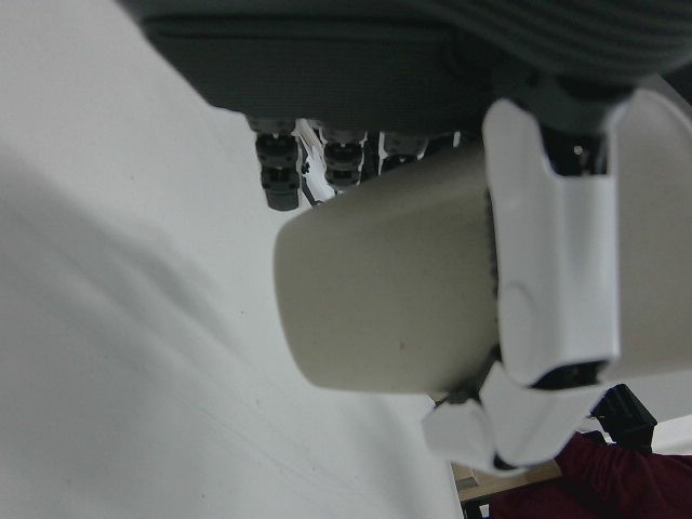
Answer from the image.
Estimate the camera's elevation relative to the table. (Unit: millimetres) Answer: 166 millimeters
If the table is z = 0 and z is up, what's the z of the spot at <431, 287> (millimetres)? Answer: 159 millimeters
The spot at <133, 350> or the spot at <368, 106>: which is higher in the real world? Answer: the spot at <368, 106>
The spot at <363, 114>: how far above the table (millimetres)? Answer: 158 millimeters
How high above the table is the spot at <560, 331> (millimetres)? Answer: 177 millimeters
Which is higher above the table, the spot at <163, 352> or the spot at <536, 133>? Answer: the spot at <536, 133>
